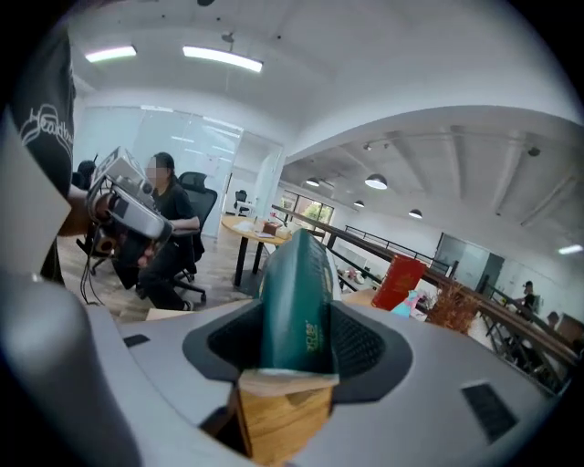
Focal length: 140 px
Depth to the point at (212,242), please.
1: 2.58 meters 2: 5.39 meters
1
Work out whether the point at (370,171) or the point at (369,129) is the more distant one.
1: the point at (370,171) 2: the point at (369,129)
1
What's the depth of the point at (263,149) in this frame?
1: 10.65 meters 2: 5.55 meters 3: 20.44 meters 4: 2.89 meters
4
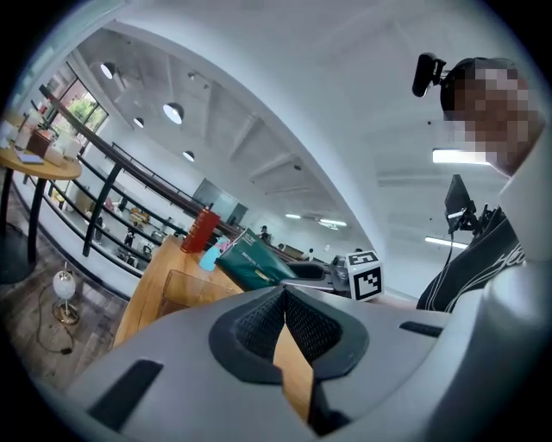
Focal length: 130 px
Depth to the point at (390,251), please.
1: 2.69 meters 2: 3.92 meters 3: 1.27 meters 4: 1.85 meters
2
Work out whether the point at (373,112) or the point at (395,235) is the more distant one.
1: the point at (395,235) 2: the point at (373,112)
1
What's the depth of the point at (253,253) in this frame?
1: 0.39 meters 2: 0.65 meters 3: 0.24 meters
3
